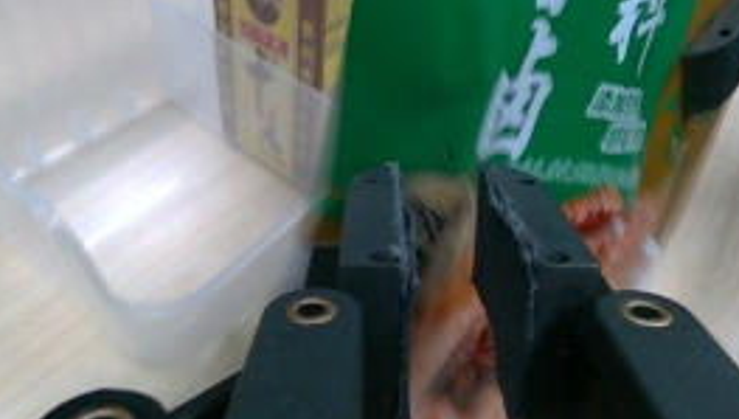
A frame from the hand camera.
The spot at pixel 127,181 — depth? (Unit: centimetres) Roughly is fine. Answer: 29cm
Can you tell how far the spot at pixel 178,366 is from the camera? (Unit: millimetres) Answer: 234mm
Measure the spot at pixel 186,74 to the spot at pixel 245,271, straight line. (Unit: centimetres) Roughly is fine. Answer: 13cm
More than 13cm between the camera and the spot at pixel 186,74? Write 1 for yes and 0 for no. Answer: 1
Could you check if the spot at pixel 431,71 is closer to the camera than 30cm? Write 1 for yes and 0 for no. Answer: 1
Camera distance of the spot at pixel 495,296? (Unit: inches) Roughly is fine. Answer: 4in
